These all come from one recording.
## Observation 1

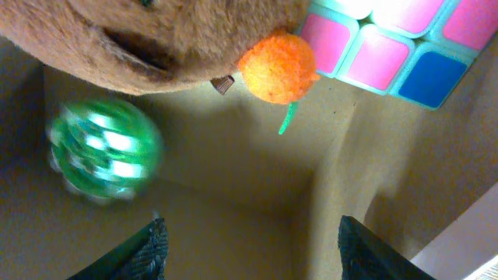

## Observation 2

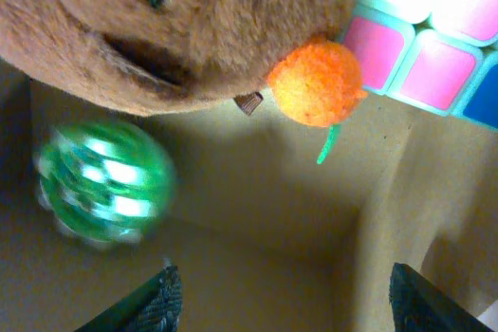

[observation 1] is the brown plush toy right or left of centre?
Left.
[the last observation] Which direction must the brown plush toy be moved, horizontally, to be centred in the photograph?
Right.
